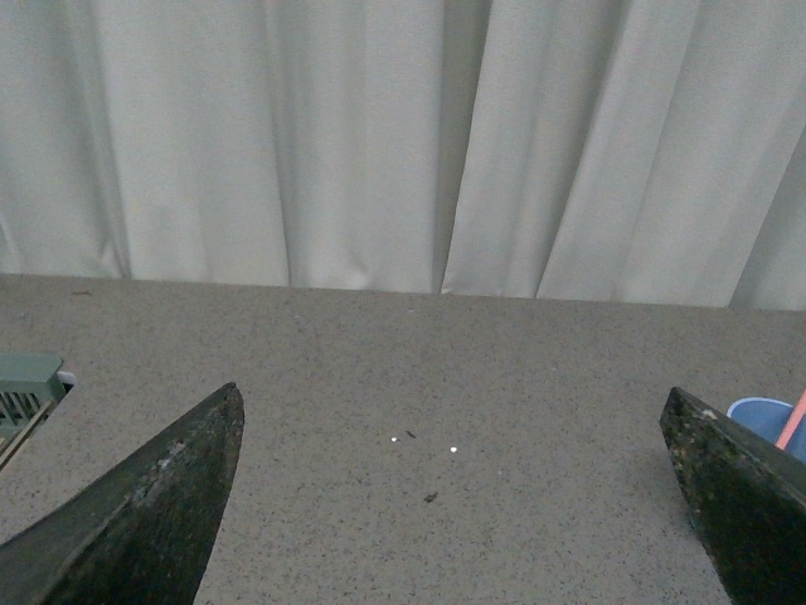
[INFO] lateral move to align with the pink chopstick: right by 27.4 centimeters
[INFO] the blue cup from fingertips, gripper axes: right by 25.9 centimeters, down by 18.7 centimeters, forward by 20.3 centimeters
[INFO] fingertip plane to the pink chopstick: 19.3 centimeters
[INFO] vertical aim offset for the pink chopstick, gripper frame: down by 17.9 centimeters
